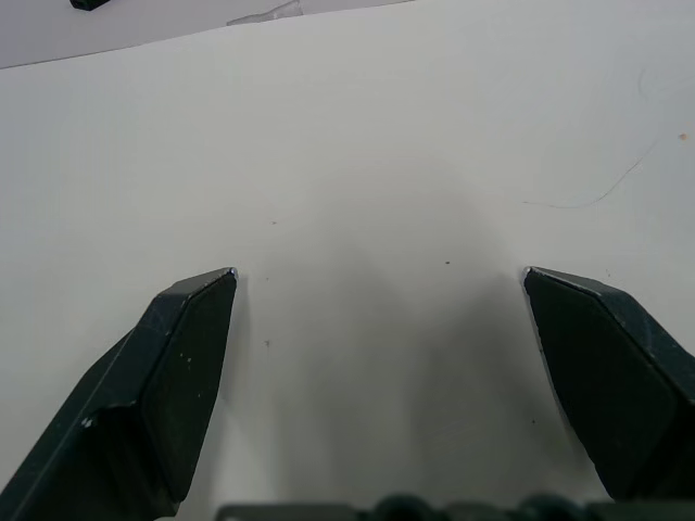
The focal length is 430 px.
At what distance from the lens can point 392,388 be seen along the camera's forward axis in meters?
0.09

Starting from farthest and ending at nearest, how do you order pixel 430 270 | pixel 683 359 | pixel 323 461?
pixel 430 270
pixel 323 461
pixel 683 359

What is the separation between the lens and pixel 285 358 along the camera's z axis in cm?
9.7

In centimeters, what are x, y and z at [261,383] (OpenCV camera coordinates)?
(-1.9, 2.7, 9.4)

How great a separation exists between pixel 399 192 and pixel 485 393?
0.06 metres

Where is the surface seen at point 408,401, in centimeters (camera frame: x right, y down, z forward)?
(1.3, 3.0, 9.0)

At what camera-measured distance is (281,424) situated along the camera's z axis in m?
0.09

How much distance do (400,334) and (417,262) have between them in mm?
21

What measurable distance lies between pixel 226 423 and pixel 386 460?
34 millimetres

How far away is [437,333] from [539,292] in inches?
0.94

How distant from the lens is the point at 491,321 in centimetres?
10.0

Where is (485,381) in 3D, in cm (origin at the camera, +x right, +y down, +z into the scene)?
(3.0, 2.6, 9.2)

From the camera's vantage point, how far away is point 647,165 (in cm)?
12.5

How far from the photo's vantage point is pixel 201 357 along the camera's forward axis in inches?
3.00

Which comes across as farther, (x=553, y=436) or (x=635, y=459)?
(x=553, y=436)

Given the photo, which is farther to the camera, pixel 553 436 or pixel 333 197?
pixel 333 197

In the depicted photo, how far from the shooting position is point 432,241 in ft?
0.37

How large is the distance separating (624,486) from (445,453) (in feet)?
0.10

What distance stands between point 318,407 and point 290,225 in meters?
0.05

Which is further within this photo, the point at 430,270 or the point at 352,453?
the point at 430,270

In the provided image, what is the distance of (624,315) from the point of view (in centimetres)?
7.0

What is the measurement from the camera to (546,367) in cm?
9.3

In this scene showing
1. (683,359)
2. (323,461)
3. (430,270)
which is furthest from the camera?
(430,270)
